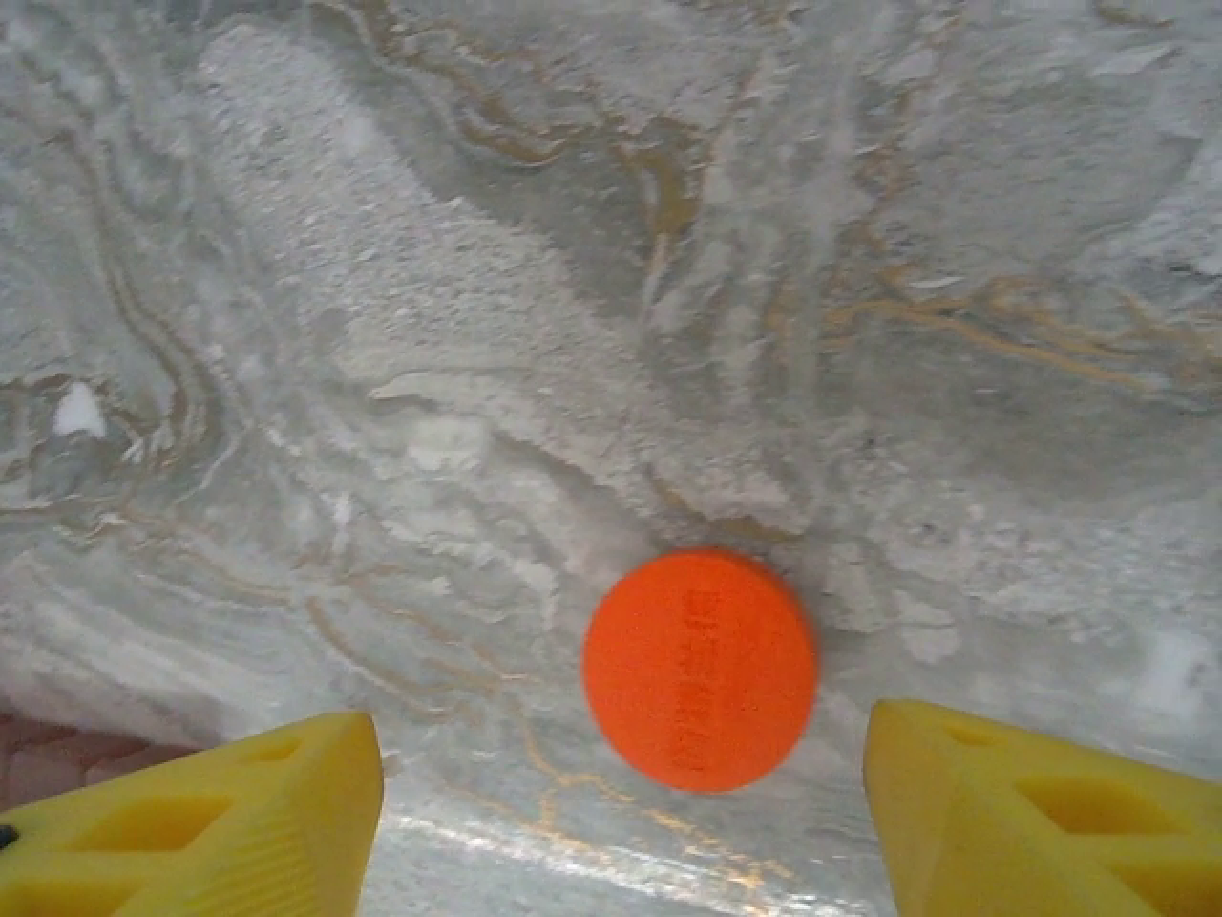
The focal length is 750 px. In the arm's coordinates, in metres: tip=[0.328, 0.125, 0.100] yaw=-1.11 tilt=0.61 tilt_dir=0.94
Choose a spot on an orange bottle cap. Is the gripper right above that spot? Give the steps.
Orange bottle cap: at (701, 648)
Going straight down, the gripper lands at: (717, 653)
Error right in the picture: about -0.003 m
Error up in the picture: about 0.001 m
Picture right, in the arm's axes = (cos(yaw), sin(yaw)) = (cos(-1.11), sin(-1.11)) = (0.445, -0.896)
Picture up, in the arm's axes = (-sin(yaw), cos(yaw)) = (0.896, 0.445)
Move = error right * picture right + error up * picture up = -0.003 * (0.445, -0.896) + 0.001 * (0.896, 0.445) = (0.000, 0.003) m
Target = tip + move = (0.328, 0.125) + (0.000, 0.003) = (0.328, 0.128) m
Length of the move = sqrt(0.000^2 + 0.003^2) = 0.003 m
Lined up (within 0.02 m)? 0.003 < 0.02, so yes
